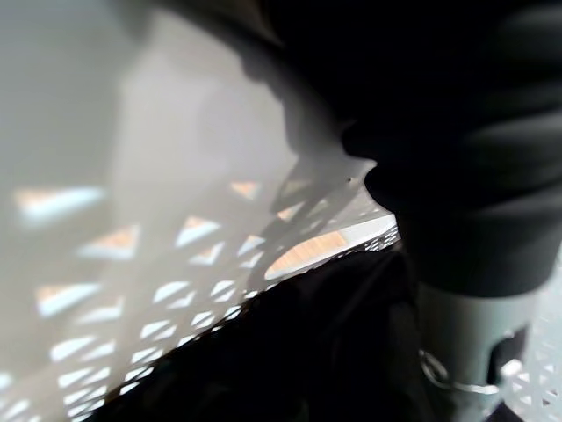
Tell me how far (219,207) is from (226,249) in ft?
0.06

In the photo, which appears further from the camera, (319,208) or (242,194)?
(319,208)

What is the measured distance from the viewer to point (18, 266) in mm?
45

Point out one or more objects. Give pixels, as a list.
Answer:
- black cloth (290, 352)

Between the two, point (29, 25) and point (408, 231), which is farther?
point (408, 231)

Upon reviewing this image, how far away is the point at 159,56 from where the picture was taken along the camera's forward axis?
0.04 metres

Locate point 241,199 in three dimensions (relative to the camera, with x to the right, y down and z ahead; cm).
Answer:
(-1.1, -0.7, 6.6)

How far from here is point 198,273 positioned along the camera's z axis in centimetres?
8.0

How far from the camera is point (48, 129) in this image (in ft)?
0.12

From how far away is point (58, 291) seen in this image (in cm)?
5.3

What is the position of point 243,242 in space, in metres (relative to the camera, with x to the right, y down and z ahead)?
(-0.013, 0.005, 0.081)

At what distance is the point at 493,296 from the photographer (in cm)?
6.3

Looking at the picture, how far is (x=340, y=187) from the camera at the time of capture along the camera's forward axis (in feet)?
0.30

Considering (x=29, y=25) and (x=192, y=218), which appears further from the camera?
(x=192, y=218)

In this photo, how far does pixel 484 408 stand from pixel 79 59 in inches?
4.81

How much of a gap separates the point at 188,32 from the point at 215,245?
50 mm

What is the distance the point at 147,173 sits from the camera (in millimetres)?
48
